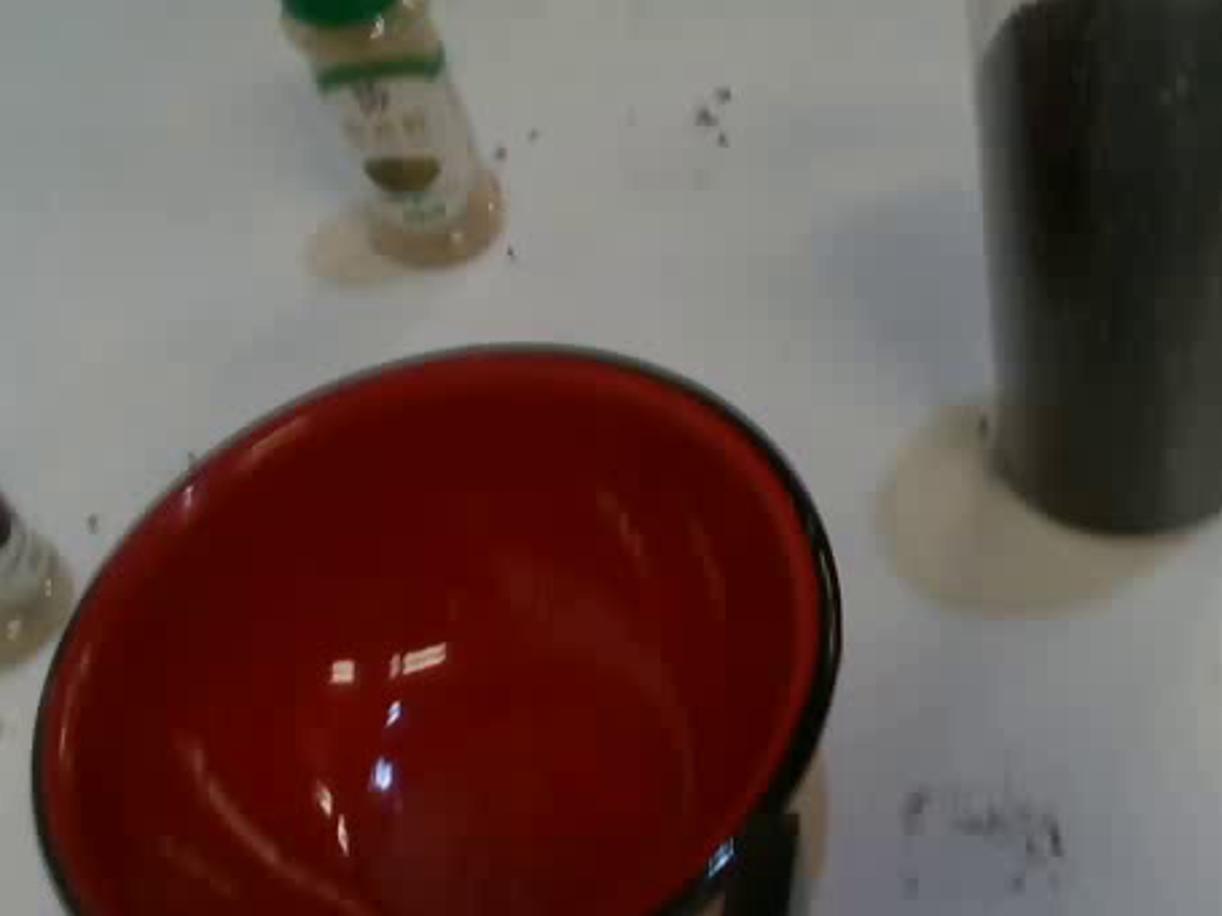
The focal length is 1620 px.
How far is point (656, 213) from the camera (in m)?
0.466
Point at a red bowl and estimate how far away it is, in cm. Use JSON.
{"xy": [401, 713], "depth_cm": 36.9}
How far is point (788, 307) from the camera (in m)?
0.438
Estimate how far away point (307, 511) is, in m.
0.357
